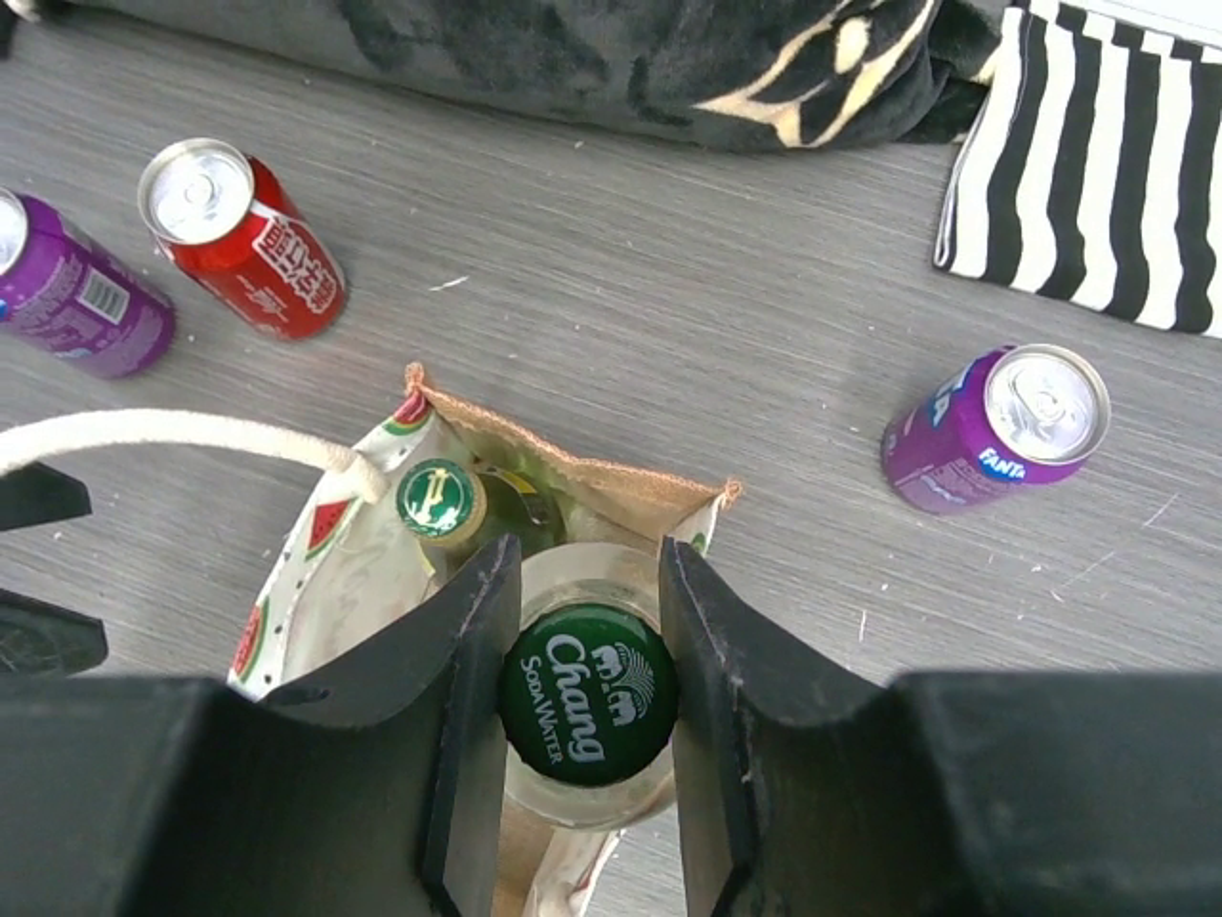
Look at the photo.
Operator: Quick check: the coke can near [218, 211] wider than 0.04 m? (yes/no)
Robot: Yes.
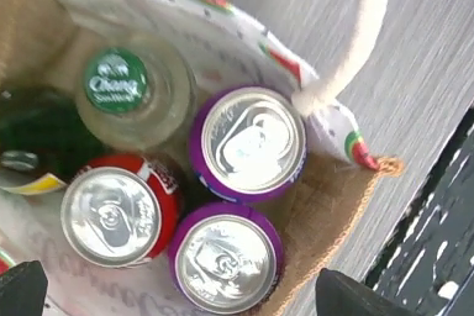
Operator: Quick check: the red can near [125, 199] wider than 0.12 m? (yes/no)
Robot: No.
